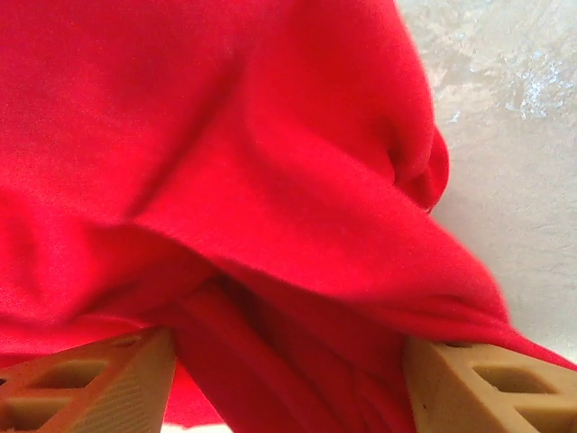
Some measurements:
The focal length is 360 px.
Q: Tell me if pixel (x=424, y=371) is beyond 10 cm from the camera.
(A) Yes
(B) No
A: B
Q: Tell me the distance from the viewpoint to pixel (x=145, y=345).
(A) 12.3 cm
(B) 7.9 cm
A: B
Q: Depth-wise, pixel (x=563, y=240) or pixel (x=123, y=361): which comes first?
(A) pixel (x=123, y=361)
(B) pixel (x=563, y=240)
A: A
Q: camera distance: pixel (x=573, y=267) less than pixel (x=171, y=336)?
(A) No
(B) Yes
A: A
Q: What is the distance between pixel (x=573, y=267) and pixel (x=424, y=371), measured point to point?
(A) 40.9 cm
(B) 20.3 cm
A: B
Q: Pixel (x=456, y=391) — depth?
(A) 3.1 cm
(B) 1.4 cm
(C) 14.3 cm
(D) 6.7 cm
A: D
